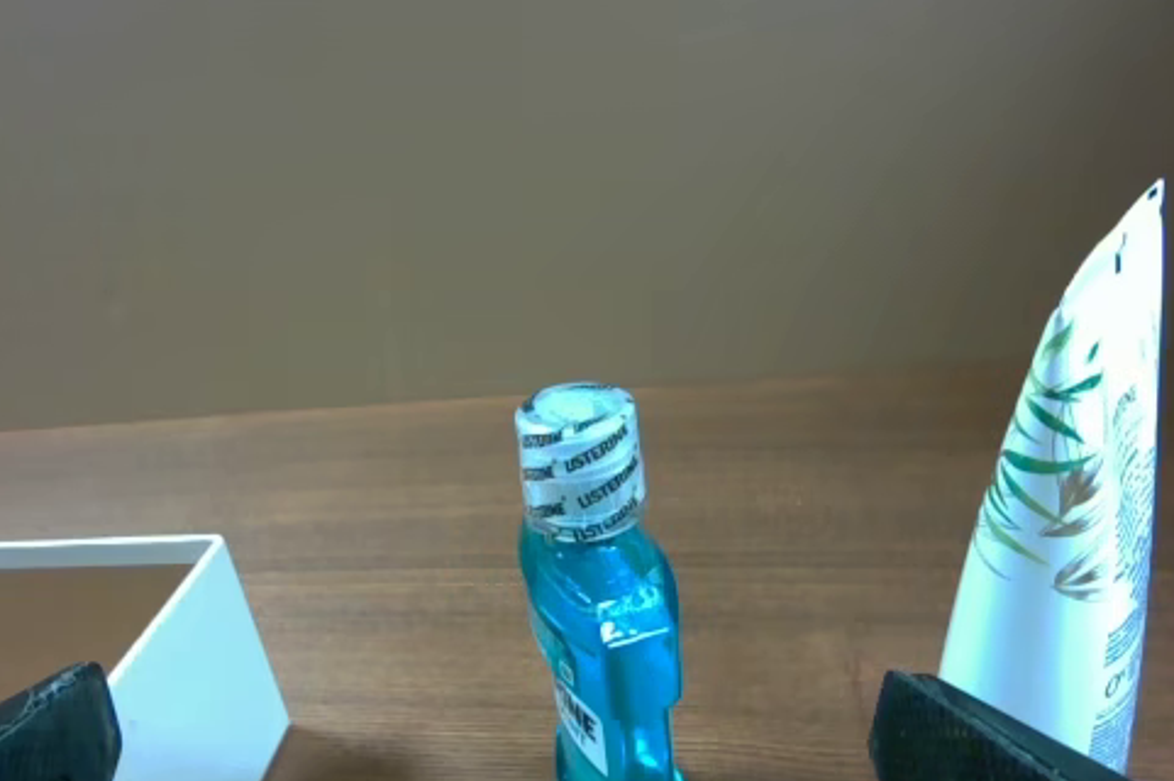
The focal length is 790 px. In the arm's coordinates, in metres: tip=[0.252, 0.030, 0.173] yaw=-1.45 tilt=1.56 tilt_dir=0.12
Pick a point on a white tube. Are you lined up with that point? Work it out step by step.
White tube: at (1045, 633)
Going straight down, the gripper lands: below the picture
Offset right in the picture ~ 0.107 m
Offset up in the picture ~ 0.064 m
Picture right, in the arm's axes = (cos(yaw), sin(yaw)) = (cos(-1.45), sin(-1.45)) = (0.121, -0.993)
Picture up, in the arm's axes = (-sin(yaw), cos(yaw)) = (0.993, 0.121)
Move = offset right * picture right + offset up * picture up = 0.107 * (0.121, -0.993) + 0.064 * (0.993, 0.121) = (0.076, -0.099) m
Goal = tip + move = (0.252, 0.030) + (0.076, -0.099) = (0.328, -0.069) m
Length of the move = sqrt(0.076**2 + (-0.099)**2) = 0.125 m
Lined up (within 0.02 m)? 0.125 >= 0.02, so no
